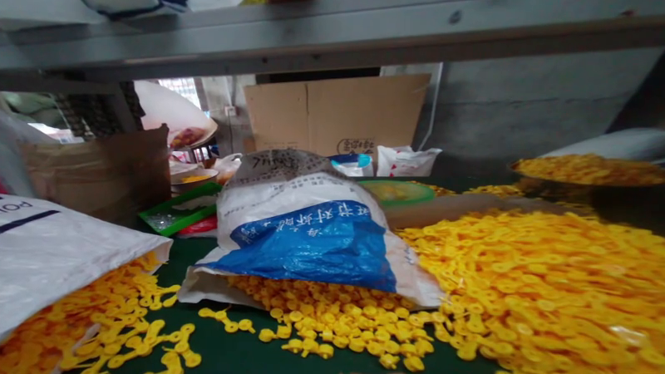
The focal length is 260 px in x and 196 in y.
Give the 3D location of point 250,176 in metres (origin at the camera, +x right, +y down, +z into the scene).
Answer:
(-0.180, -0.031, 0.569)

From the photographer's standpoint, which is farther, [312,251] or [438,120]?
[438,120]

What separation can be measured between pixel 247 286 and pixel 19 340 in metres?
0.314

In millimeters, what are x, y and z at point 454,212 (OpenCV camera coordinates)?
(282, 87, 686)

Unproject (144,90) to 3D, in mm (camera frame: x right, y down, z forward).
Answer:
(-1493, -1022, 2067)

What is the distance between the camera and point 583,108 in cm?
218.1

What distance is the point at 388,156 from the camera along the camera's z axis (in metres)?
2.247

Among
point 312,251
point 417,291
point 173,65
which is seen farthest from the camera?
point 173,65

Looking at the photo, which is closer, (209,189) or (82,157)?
(82,157)

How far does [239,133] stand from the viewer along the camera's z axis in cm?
232.5

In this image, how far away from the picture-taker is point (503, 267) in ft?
1.347

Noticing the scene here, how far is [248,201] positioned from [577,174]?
909 millimetres

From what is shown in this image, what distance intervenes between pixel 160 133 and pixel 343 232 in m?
0.609

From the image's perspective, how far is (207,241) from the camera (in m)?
0.611

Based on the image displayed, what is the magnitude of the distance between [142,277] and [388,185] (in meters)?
0.828

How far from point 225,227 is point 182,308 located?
8.08 inches

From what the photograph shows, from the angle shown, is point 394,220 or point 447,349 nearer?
point 447,349

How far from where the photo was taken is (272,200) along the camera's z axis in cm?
46.0

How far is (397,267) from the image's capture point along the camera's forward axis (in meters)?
0.407

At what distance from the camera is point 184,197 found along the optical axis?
69.8 cm

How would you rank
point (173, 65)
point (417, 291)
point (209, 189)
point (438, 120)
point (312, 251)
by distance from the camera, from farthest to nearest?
1. point (438, 120)
2. point (209, 189)
3. point (173, 65)
4. point (417, 291)
5. point (312, 251)

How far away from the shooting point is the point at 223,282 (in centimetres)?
41.1

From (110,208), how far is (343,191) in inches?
19.84
